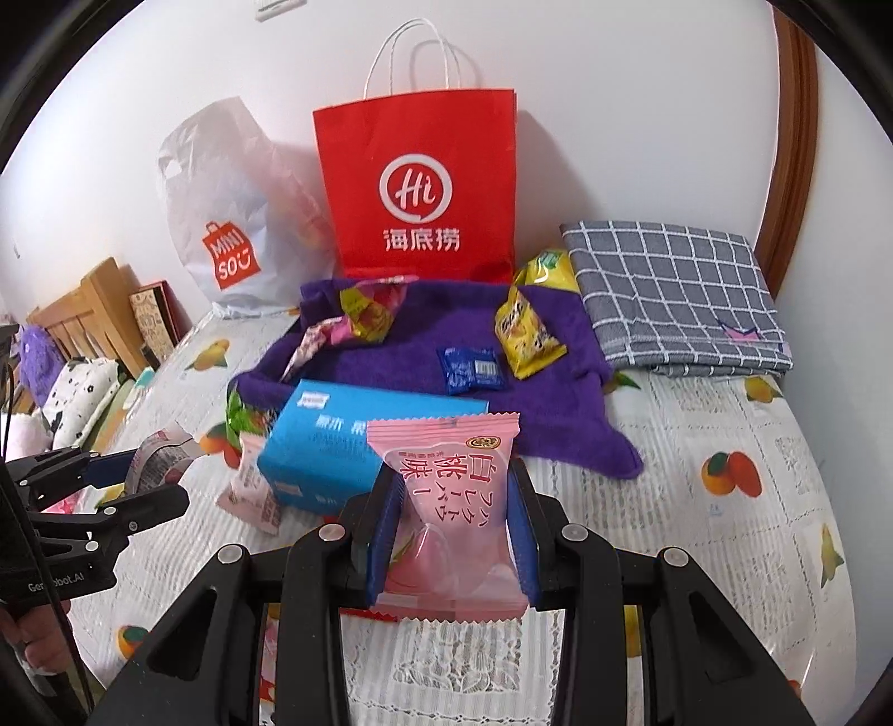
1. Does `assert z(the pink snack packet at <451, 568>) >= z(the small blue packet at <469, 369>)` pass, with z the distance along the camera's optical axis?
no
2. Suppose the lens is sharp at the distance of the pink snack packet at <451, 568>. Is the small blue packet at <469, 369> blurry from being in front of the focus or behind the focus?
behind the focus
